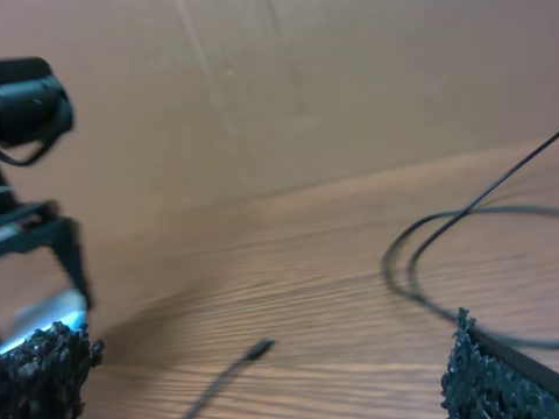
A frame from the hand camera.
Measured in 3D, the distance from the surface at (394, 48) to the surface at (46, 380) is 56.3 cm.
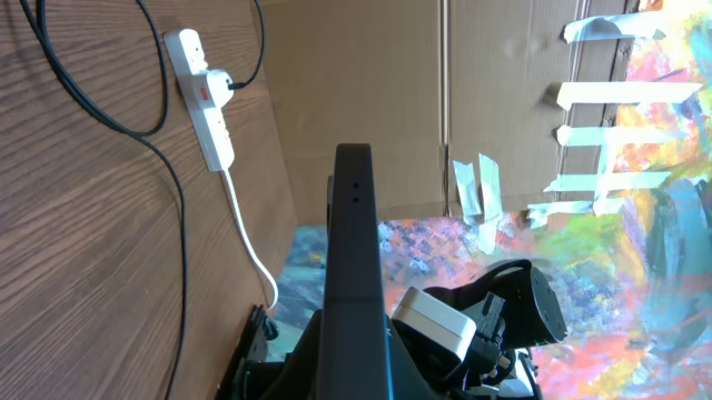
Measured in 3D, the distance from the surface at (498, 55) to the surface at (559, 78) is 15.6 cm.
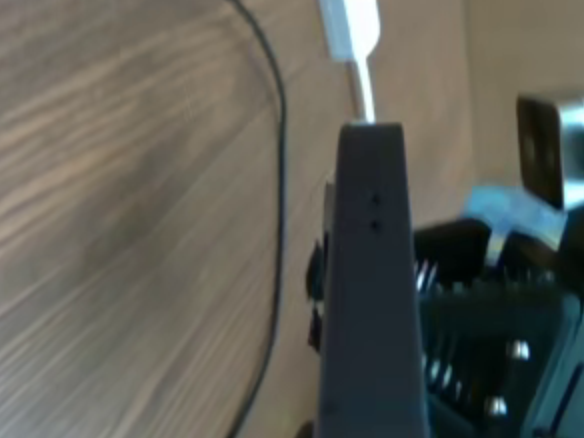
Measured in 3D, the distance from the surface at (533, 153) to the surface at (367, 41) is 32.2 cm.
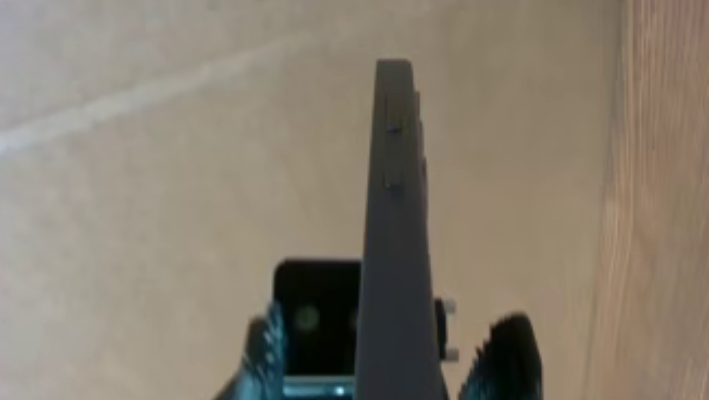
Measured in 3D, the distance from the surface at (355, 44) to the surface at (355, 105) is 4.6 cm.
